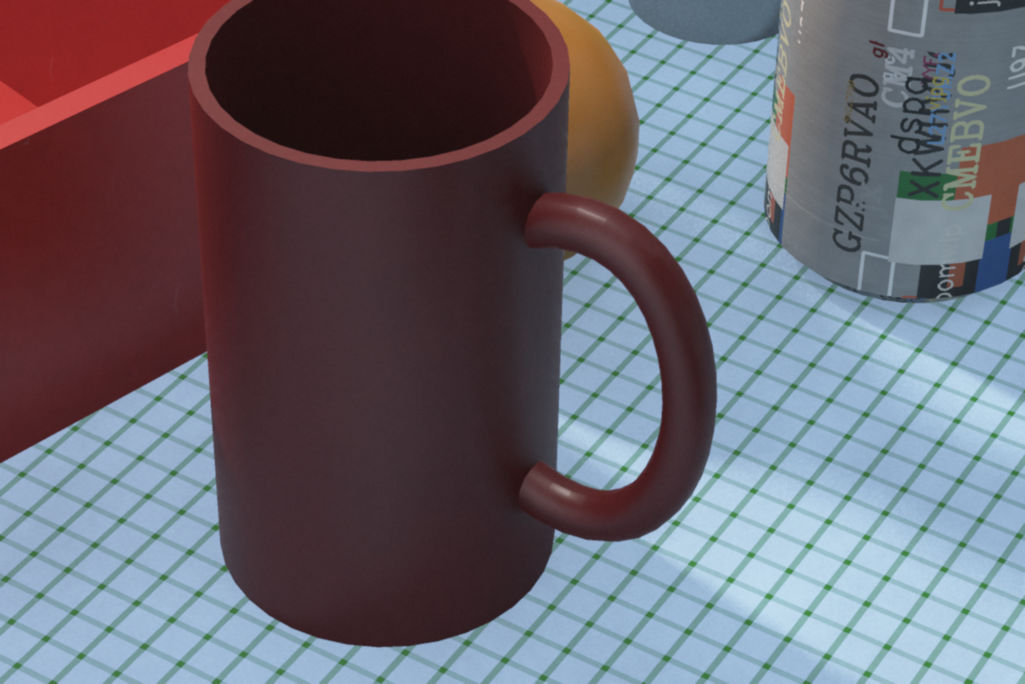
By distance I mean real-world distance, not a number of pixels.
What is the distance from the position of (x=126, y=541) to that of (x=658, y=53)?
21.4cm

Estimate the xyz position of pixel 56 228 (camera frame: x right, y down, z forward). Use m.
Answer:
(-0.091, -0.023, 0.560)

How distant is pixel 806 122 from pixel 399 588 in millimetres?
147

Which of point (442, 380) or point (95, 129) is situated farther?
point (95, 129)

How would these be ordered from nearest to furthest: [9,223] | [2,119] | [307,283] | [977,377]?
[307,283] < [9,223] < [977,377] < [2,119]

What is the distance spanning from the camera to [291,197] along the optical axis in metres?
0.478

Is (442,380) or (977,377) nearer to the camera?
(442,380)

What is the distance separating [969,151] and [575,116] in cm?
8.4

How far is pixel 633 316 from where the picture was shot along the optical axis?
0.622 m

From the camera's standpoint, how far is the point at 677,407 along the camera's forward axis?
1.631 feet

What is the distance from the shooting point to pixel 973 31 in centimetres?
57.6

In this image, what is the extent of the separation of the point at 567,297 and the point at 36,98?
0.473 ft

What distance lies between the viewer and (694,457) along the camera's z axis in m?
0.505

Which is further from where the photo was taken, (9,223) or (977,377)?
(977,377)

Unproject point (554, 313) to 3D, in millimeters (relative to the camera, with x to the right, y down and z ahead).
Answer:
(8, -5, 520)

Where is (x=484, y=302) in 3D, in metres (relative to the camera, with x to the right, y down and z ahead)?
(-0.005, -0.007, 0.496)

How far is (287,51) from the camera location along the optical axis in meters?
0.525

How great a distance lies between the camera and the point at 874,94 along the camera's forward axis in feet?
1.933

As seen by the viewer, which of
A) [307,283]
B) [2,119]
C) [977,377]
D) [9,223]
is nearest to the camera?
[307,283]

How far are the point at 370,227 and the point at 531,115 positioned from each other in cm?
3.4

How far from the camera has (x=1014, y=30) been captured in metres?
0.578

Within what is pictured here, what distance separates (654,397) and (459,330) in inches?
4.43

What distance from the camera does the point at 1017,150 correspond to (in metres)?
0.600
